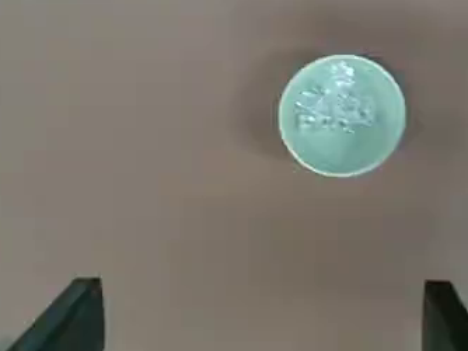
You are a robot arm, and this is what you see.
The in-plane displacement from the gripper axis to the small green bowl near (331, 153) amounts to 3.9cm right and 4.2cm down.
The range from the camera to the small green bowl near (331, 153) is 56.1cm.
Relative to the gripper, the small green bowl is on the right.
